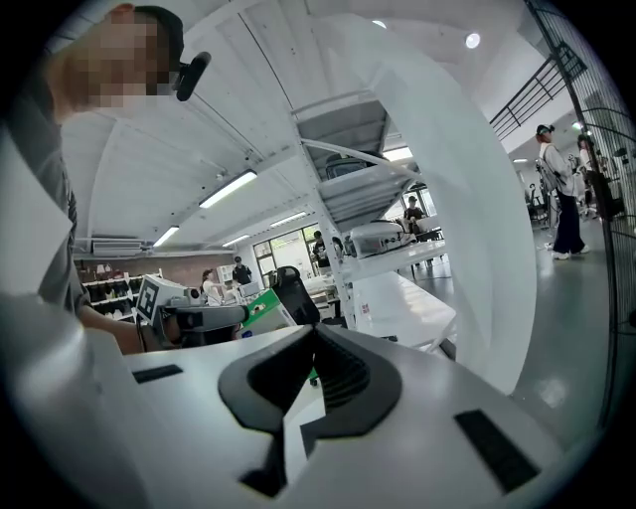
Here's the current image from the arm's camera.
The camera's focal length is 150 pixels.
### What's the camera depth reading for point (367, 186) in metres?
0.79

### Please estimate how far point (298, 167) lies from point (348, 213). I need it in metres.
2.09

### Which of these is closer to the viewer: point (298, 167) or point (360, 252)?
point (360, 252)

